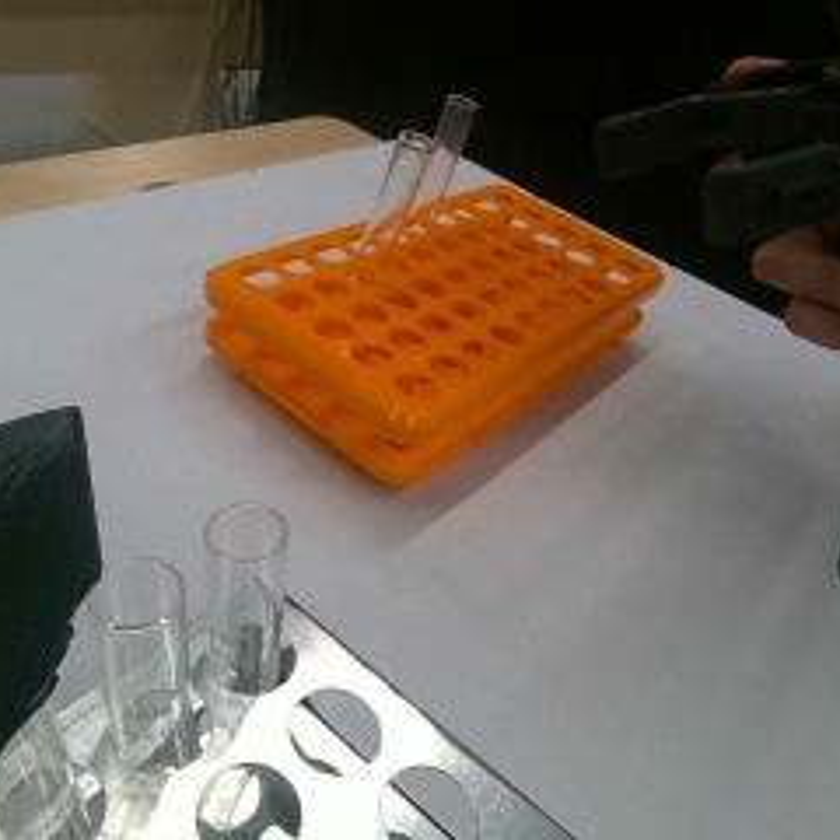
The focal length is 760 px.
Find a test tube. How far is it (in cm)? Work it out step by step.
Location: (246, 533)
Edge pixels: (211, 598), (281, 598)
Size in the image = 281 - 211 = 70 px
Actual size ≈ 1.3 cm
Depth = focal length * actual size / size in the image = 760 * 1.3 / 70 = 14.1 cm
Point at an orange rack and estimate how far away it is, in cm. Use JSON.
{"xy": [407, 341], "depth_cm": 32.3}
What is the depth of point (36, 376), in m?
0.32
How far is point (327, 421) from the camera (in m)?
0.31
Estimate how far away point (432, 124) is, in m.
1.39
